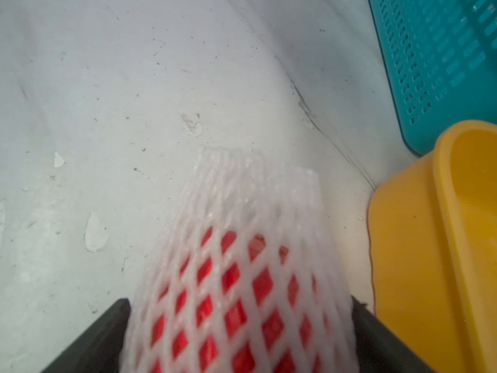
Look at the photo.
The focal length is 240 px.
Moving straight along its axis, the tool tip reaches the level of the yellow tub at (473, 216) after 9.5 centimetres.
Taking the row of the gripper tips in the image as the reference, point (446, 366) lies below it.
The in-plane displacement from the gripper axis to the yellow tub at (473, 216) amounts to 19.2 centimetres right and 2.6 centimetres down.
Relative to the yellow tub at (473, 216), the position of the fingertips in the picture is lower.
